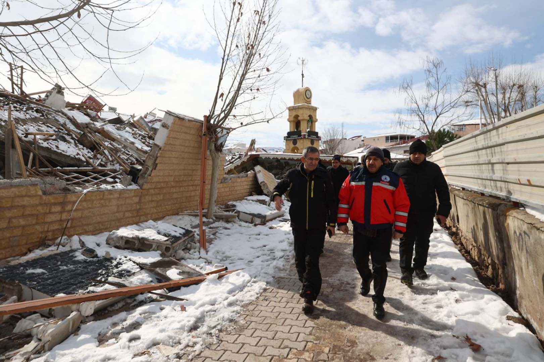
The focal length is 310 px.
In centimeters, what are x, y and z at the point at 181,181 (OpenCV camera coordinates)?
(-239, 1, 822)

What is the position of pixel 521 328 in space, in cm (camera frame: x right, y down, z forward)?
(226, 134, 284)

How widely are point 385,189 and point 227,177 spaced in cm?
818

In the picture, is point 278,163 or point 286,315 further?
point 278,163

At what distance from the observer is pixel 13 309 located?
9.07ft

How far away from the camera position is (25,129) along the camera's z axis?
8.96m

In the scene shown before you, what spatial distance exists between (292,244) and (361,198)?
347 centimetres

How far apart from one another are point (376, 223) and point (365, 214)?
0.46 ft

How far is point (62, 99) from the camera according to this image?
11695 millimetres

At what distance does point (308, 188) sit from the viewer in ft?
12.3

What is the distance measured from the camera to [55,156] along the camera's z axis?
8844mm

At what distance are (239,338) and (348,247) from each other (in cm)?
397

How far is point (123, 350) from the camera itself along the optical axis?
9.00ft

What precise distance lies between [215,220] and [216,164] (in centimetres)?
157

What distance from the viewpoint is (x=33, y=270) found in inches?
152

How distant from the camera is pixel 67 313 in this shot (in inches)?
127

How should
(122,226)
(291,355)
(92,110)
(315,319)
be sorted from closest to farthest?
(291,355) → (315,319) → (122,226) → (92,110)

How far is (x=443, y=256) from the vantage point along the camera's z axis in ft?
17.5

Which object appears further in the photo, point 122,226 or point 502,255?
point 122,226

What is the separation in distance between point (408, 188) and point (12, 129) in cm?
760

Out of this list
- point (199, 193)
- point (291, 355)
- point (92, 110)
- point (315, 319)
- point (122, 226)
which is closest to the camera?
point (291, 355)

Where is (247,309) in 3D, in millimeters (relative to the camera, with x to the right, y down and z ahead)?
(-284, 1514, 3682)
